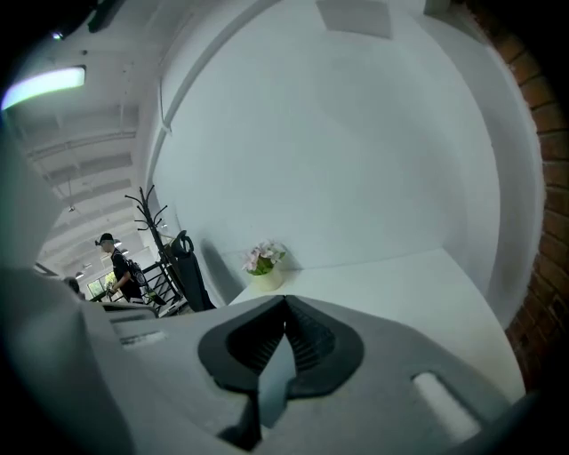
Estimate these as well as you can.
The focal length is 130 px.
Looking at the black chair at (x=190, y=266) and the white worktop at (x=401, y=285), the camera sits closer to the white worktop.
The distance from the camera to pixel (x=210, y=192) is 77.5 centimeters.
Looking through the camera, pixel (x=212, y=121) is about 60.0 centimeters away.
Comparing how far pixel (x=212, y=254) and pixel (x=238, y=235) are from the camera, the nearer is pixel (x=238, y=235).
